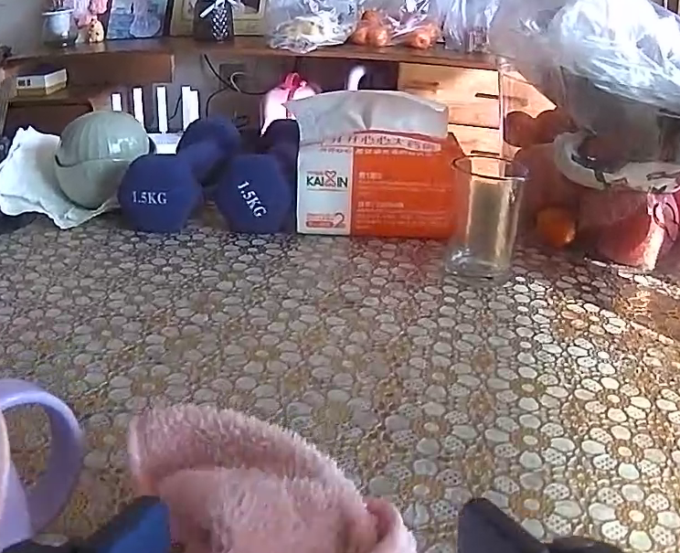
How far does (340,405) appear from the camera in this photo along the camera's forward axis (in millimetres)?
333

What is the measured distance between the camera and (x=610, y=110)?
0.46 meters

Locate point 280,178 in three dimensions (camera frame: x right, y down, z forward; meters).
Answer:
(-0.045, -0.074, 0.509)

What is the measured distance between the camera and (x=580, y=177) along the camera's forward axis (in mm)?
490

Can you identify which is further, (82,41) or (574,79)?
(82,41)

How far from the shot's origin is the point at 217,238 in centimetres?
52.0

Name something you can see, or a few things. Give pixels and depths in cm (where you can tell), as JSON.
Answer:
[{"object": "tissue box", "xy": [378, 186], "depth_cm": 50.3}, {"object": "glass", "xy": [483, 227]}, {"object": "folded pink towel", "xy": [278, 551]}]

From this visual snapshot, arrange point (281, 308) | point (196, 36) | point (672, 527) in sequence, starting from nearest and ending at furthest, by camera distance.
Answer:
point (672, 527)
point (281, 308)
point (196, 36)

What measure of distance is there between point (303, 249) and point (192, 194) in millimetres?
100

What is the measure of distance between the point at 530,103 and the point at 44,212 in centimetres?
42.3

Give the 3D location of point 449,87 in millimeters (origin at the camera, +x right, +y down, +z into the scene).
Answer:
(268, -469, 1623)

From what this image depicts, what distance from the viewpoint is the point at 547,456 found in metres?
0.30

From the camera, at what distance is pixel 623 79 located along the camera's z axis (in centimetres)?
42.7

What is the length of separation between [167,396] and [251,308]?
0.10 meters

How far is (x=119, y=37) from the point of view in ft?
6.42

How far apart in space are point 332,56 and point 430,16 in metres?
0.31

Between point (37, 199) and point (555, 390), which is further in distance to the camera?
point (37, 199)

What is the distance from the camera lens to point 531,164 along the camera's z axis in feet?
1.76
